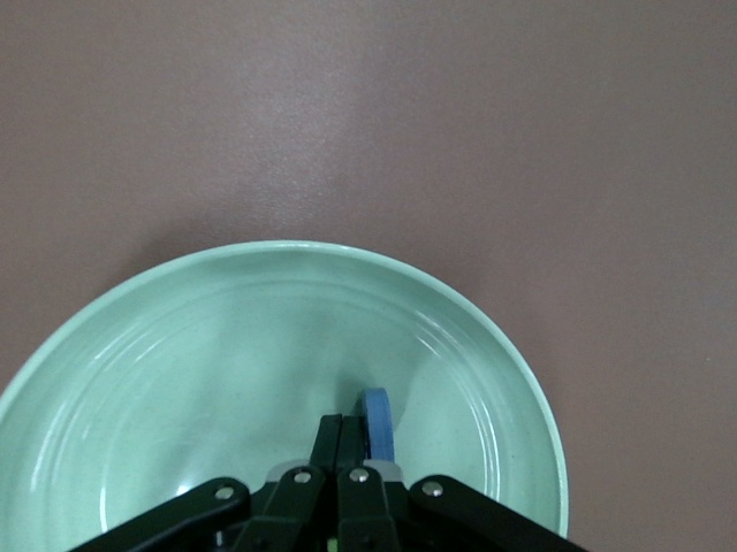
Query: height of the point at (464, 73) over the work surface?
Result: 0.000 metres
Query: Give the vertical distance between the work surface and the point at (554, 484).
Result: 0.024 metres
